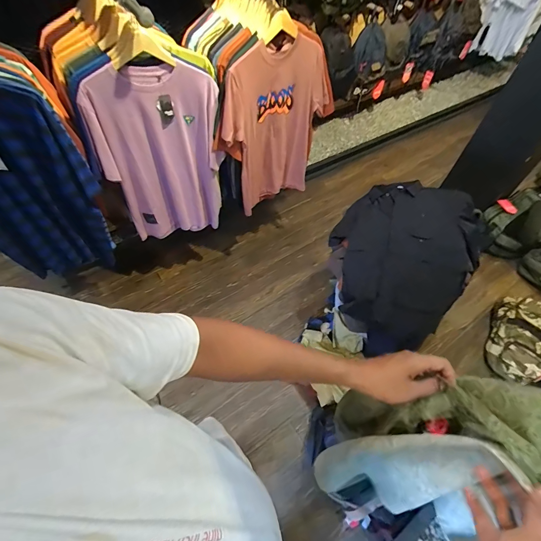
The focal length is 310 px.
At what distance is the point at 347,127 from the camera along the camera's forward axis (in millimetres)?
2422

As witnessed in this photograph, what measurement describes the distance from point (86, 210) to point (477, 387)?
4.495 ft

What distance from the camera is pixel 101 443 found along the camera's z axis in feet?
0.817

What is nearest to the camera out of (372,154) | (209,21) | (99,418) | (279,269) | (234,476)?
(99,418)

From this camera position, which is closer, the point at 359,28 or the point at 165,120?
the point at 165,120

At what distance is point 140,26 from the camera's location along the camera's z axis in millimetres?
931

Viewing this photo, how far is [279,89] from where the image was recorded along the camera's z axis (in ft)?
3.846

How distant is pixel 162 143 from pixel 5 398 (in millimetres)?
1162

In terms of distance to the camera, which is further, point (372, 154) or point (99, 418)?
point (372, 154)

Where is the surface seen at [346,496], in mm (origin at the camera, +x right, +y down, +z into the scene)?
(282, 846, 1159)

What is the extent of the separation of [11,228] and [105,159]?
43.7cm

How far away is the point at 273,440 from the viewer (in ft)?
4.448

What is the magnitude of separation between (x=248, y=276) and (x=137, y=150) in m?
0.854

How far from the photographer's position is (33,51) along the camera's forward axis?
1.367m

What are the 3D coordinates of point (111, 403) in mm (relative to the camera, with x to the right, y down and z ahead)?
(-145, 121, 284)

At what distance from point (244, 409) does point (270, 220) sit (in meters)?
1.148

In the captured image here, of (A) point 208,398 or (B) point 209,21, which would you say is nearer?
(B) point 209,21

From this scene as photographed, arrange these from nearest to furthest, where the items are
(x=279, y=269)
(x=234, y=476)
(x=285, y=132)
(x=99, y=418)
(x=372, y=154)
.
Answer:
(x=99, y=418), (x=234, y=476), (x=285, y=132), (x=279, y=269), (x=372, y=154)

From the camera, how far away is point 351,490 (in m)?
1.146

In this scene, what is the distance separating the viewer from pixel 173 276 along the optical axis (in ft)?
5.946

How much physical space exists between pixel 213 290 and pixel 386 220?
100.1 cm

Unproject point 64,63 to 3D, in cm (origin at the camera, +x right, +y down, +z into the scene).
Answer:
(-75.9, -76.3, 114.6)

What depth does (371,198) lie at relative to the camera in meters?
1.332
